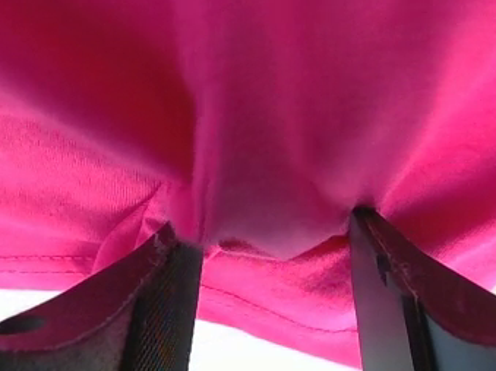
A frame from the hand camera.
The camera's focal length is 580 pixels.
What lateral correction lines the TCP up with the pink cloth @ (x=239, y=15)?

Left 0.6 cm

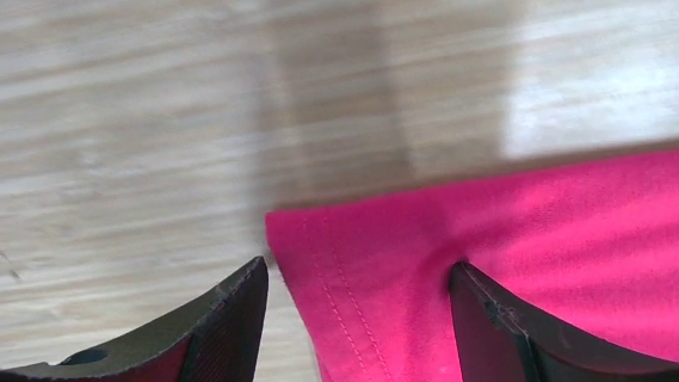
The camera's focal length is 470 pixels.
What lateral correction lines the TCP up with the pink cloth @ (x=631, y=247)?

Right 8.3 cm

